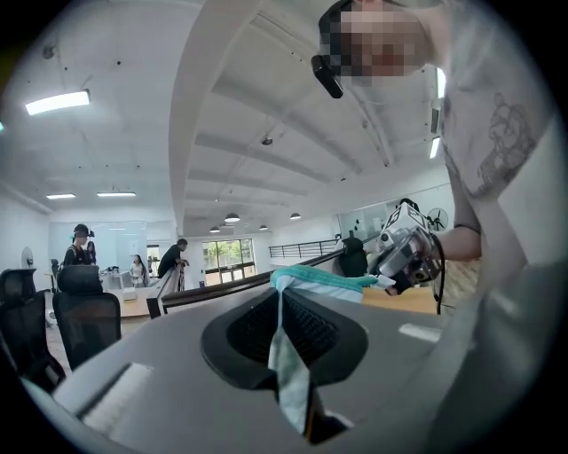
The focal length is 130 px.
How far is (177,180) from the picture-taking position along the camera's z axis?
5.371 feet

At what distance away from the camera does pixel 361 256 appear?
4.289 ft

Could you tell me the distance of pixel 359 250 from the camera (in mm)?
1341

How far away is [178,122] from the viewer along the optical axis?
741 millimetres

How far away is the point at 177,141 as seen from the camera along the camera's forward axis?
936 millimetres

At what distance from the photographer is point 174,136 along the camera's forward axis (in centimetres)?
85.6

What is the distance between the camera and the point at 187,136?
916 millimetres

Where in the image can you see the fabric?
(287, 356)

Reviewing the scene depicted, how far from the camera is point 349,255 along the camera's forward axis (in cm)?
126.8
